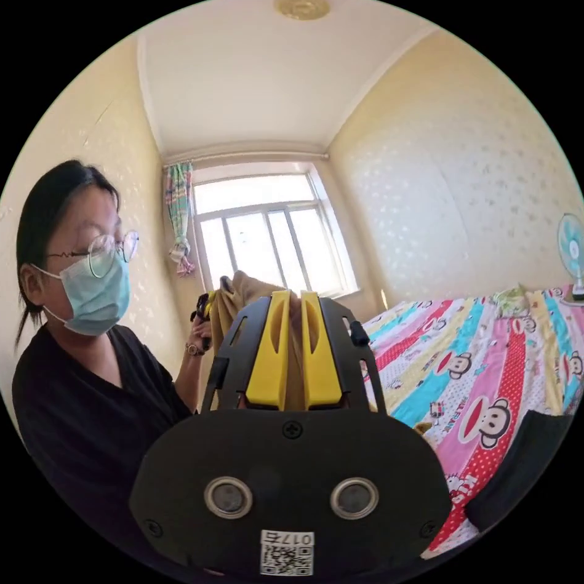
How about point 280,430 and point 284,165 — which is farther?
point 284,165

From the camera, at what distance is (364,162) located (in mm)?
1624

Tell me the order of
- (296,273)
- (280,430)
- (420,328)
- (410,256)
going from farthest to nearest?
(296,273), (410,256), (420,328), (280,430)

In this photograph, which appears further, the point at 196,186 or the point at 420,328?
the point at 196,186

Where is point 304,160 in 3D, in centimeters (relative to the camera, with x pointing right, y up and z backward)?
(18.8, 189.6, -208.2)

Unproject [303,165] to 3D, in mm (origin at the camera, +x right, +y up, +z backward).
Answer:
(164, 1867, -2149)

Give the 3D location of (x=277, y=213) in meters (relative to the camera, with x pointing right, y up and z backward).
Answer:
(-0.181, 1.014, -2.087)

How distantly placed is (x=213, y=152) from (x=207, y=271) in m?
1.579

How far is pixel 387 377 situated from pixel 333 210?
204.5cm

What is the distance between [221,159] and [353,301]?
2455 mm

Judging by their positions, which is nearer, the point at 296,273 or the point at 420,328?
the point at 420,328

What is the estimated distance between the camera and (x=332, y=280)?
2.179 metres

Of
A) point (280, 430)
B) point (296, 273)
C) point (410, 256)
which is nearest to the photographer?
point (280, 430)

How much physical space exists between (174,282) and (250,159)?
1792 mm

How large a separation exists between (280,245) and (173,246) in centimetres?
119.3

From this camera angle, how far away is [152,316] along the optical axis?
0.924 metres

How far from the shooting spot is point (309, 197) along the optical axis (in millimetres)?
2299

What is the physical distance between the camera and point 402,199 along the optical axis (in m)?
1.383

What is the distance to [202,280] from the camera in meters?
1.547

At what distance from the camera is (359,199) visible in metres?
1.936

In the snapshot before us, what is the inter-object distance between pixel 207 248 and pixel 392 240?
2061mm

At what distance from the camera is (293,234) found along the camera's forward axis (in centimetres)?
208.0

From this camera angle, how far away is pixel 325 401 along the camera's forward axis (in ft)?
0.187
